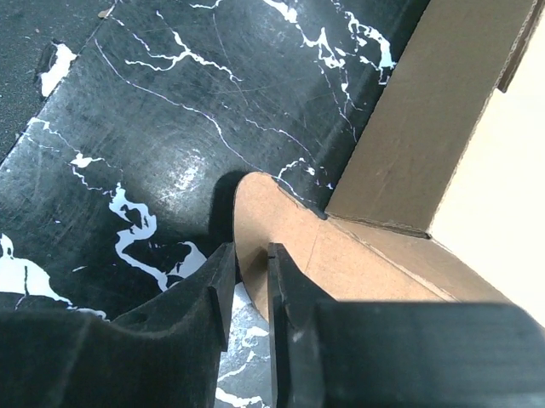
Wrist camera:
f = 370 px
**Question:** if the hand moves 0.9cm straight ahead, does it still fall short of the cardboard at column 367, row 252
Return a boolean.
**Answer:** True

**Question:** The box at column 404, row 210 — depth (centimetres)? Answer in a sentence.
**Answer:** From the lens, the box at column 404, row 210 is about 13.8cm away.

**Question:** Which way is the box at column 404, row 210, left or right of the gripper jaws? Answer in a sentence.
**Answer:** Aligning the TCP with the box at column 404, row 210 requires a shift to the right.

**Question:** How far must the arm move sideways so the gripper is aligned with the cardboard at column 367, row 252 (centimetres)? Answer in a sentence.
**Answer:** The arm's lateral step to align the jaws with the cardboard at column 367, row 252 is 5.8cm to the right.

